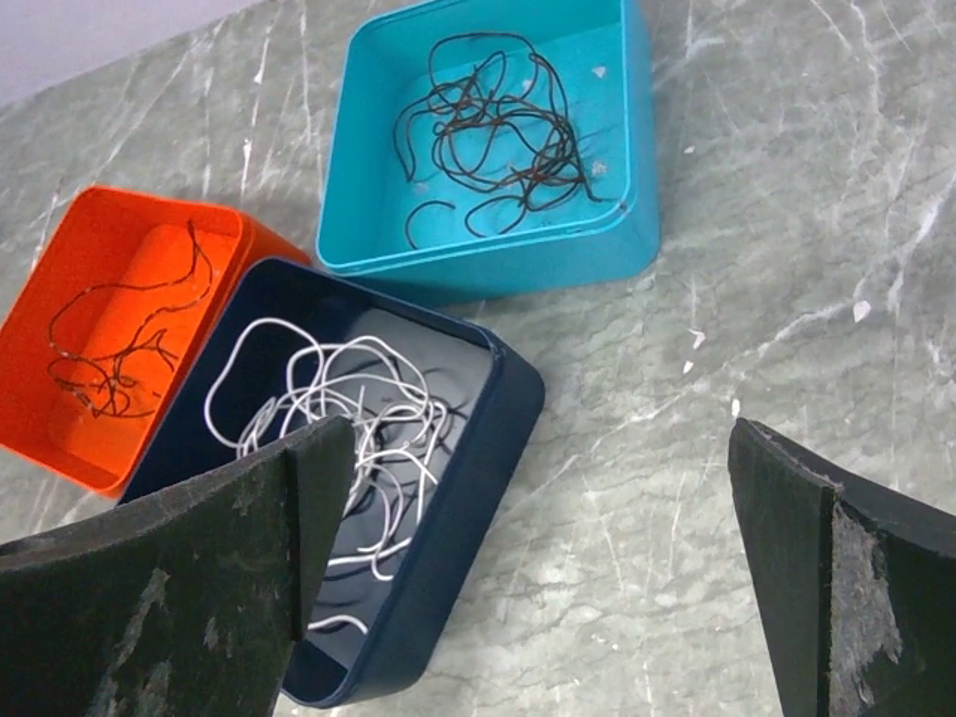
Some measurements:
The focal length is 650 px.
### After a 0.04 m push forward along its pointing axis, is the end effector still shy of the navy tray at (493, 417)?
yes

### For the next grasp on the navy tray, shift left or shift right?
left

